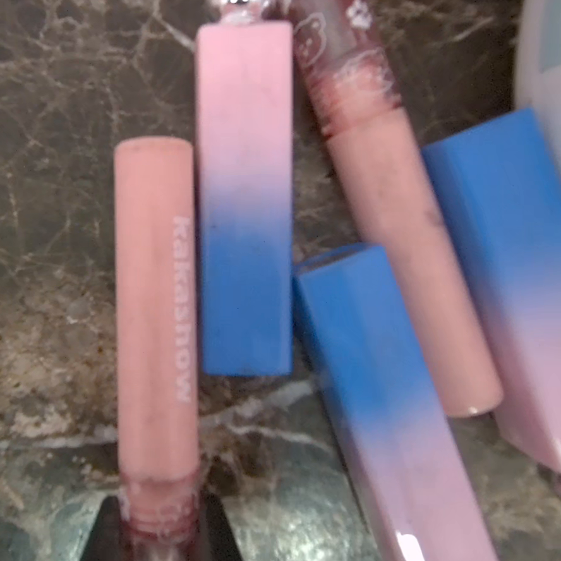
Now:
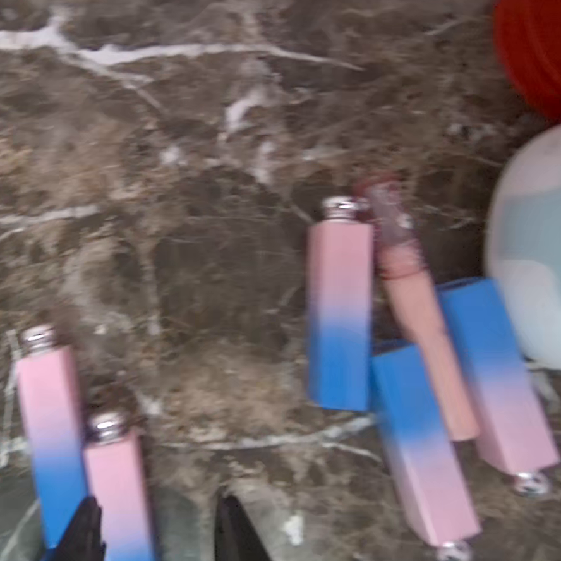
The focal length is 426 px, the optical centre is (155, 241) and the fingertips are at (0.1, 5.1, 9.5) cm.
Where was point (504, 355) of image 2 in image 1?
[555, 254]
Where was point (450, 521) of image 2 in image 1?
out of view
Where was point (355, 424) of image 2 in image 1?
[286, 393]
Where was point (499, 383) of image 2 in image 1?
[545, 309]
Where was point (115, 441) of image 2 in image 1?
out of view
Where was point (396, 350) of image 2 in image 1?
[344, 260]
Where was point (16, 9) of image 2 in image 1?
out of view
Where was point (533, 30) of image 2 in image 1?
out of view
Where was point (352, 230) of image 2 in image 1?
[258, 41]
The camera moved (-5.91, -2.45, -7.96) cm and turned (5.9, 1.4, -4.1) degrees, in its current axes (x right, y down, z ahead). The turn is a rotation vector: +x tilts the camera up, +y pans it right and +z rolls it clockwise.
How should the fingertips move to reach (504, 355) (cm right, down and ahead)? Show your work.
In image 1: (555, 254)
Lens distortion: small
With the camera's turn undone = (555, 254) rotated by (-5.9, -1.4, 4.1) degrees = (537, 325)
Shift in x = 537 - 504 = 33 px
Pixels from centre = 537 - 155 = 382 px
Depth = (focal length * move right - pixels from centre * move ahead) / shift = (426 * (-5.91) - 382 * (-7.96)) / 33 = (-2517.66 - (-3040.72)) / 33 = 523.06 / 33 = 15.9 cm
Right of the camera: about 13.1 cm
Down from the camera: about 3.9 cm
From the fingertips = (right, down, depth) - fingertips = (13.1, 3.9, 15.9) - (0.1, 5.1, 9.5) = (13.0, -1.2, 6.4) cm
Between the fingers? no
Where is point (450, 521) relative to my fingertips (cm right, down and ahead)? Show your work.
In image 1: out of view, so can't triangulate
Depth by eye: about 16.2 cm
Right of the camera: about 11.3 cm
Down from the camera: about 9.9 cm
From the fingertips = (right, down, depth) - fingertips = (11.3, 9.9, 16.2) - (0.1, 5.1, 9.5) = (11.2, 4.8, 6.7) cm
Between the fingers? no
